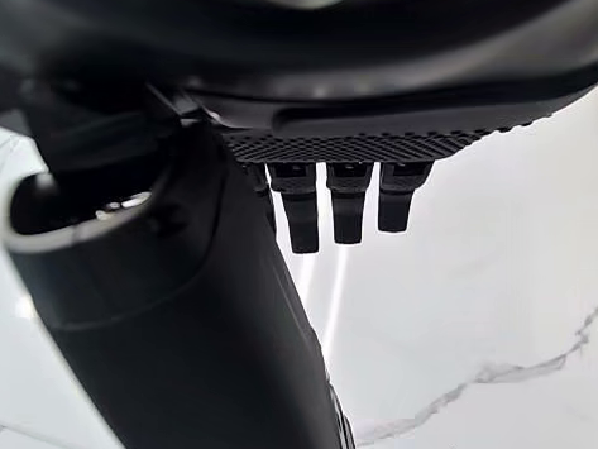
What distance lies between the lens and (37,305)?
0.06 metres

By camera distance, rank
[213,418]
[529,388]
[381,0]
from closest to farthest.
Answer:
1. [381,0]
2. [213,418]
3. [529,388]

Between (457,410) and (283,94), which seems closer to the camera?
(283,94)

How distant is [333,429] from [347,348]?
0.33 meters

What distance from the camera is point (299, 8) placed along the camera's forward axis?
0.158ft

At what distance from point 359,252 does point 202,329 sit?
383mm

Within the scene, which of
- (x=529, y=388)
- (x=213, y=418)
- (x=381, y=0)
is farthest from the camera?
(x=529, y=388)

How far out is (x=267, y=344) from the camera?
0.07m

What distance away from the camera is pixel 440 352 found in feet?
1.29

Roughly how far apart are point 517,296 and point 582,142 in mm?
205

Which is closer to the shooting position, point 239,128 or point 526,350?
point 239,128

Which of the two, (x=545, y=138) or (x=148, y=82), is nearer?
(x=148, y=82)

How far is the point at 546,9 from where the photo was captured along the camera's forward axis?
1.90 inches

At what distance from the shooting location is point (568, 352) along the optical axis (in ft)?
1.24

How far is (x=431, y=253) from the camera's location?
0.42 metres

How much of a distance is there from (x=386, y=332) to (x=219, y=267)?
1.234 ft

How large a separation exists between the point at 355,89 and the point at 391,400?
38.9cm

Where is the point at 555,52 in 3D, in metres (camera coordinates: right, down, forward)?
(0.040, -0.027, 0.056)

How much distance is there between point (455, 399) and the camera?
1.236 ft

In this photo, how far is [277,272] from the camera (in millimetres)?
76

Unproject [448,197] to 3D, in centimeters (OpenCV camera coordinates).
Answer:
(18.0, -3.2, 44.4)

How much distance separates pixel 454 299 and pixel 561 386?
13.0 cm

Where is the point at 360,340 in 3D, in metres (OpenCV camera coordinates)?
(0.066, 0.124, 0.406)
